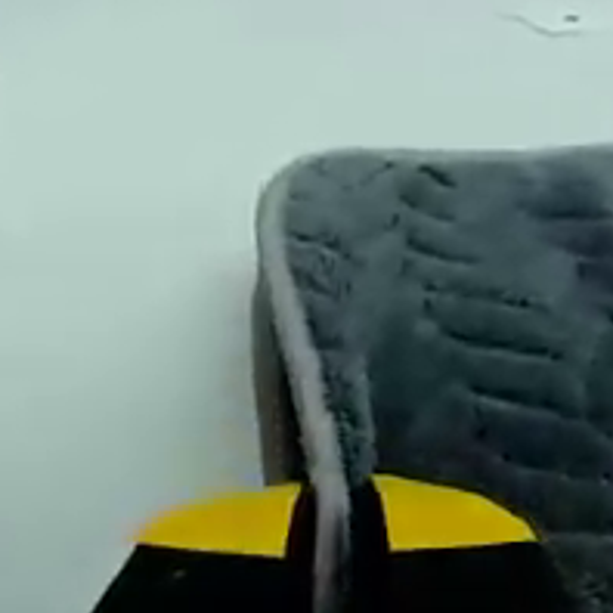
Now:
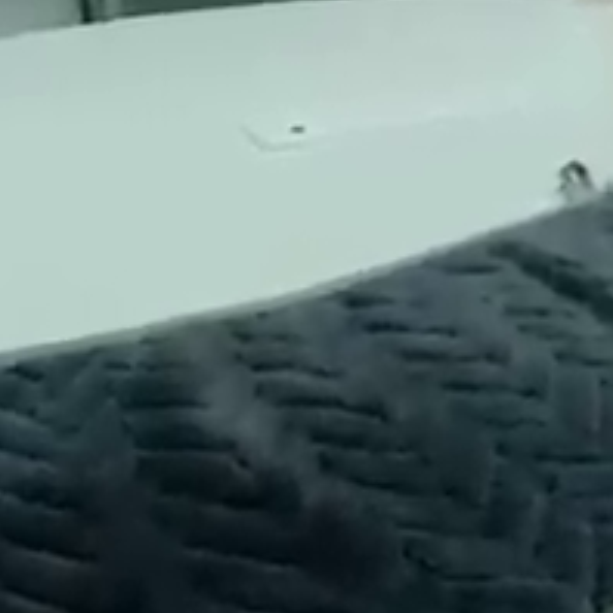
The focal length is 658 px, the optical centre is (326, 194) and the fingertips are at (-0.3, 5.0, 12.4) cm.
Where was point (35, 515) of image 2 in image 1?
[484, 311]
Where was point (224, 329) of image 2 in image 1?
[609, 161]
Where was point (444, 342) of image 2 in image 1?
out of view
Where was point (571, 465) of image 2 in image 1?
out of view
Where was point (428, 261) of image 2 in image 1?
out of view
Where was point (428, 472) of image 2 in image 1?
out of view
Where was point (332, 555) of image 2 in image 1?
out of view
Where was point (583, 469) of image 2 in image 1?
out of view
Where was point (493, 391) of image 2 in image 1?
out of view
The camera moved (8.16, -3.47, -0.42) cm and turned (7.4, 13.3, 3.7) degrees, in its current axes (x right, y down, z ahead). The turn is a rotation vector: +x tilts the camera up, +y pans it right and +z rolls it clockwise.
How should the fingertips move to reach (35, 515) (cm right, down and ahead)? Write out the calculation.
In image 1: (484, 311)
Lens distortion: too large to triangulate
Depth: about 15.3 cm
Right of the camera: about -8.0 cm
Down from the camera: about 8.9 cm
From the fingertips = (right, down, depth) - fingertips = (-8.0, 8.9, 15.3) - (-0.3, 5.0, 12.4) = (-7.7, 3.9, 2.9) cm
Between the fingers? no
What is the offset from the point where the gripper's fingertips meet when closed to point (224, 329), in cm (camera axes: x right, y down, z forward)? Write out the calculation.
In image 1: (609, 161)
Lens distortion: too large to triangulate
Depth: about 23.9 cm
Right of the camera = (x - centre x) * depth / focal length = (224 - 326) * 23.9 / 658 = -3.7 cm
Down from the camera = (y - centre y) * depth / focal length = (329 - 194) * 23.9 / 658 = 4.9 cm
From the fingertips = (right, down, depth) - fingertips = (-3.7, 4.9, 23.9) - (-0.3, 5.0, 12.4) = (-3.4, -0.1, 11.5) cm
Between the fingers? no
